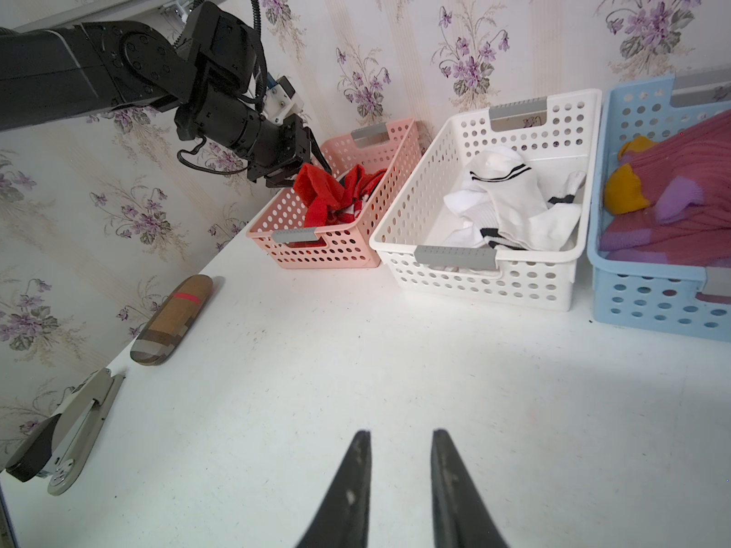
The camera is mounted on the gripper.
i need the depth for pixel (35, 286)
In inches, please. About 21.8 in from the camera.
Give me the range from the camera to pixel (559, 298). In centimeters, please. It's 26.5 cm away.
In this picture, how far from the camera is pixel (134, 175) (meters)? It's 0.638 m away.
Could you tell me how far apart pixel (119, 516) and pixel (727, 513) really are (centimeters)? approx 51.8 cm
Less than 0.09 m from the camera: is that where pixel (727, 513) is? no
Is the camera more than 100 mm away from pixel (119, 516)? yes
